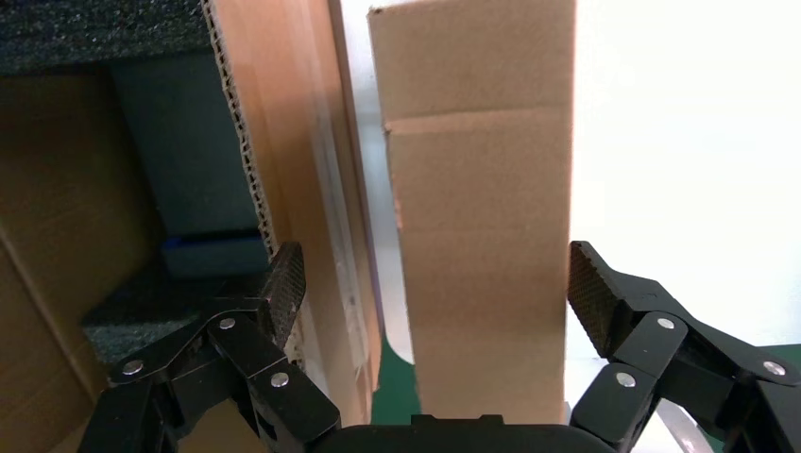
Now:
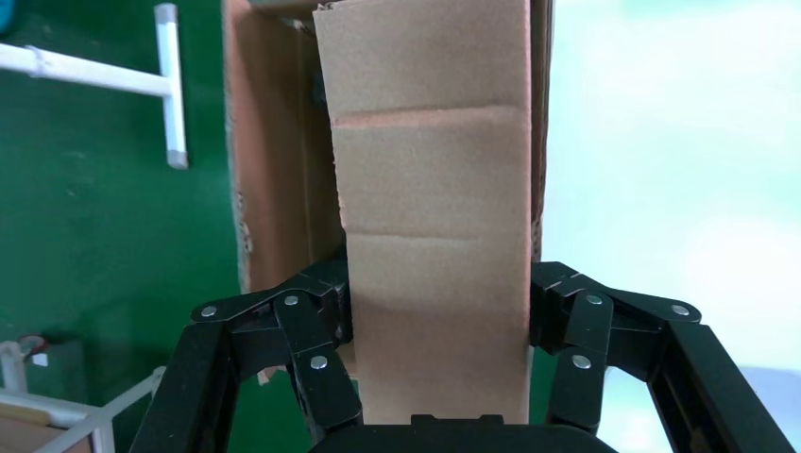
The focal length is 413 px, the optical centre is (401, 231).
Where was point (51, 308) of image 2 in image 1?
out of view
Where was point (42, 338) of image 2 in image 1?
out of view
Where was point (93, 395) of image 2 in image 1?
out of view
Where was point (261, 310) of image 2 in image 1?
on the gripper
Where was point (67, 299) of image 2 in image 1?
out of view
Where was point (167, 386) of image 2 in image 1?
on the gripper
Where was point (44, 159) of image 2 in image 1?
out of view
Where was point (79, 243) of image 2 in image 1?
out of view
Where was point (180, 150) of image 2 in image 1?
out of view
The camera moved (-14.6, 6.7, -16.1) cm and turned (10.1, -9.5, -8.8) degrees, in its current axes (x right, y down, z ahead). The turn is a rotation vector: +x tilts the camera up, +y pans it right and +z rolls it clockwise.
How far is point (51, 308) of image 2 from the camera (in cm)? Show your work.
Same point in image 1: out of view, so can't triangulate
Estimated depth ~ 171.7 cm
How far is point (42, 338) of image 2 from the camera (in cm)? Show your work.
Same point in image 1: out of view, so can't triangulate
Estimated depth ~ 177.2 cm
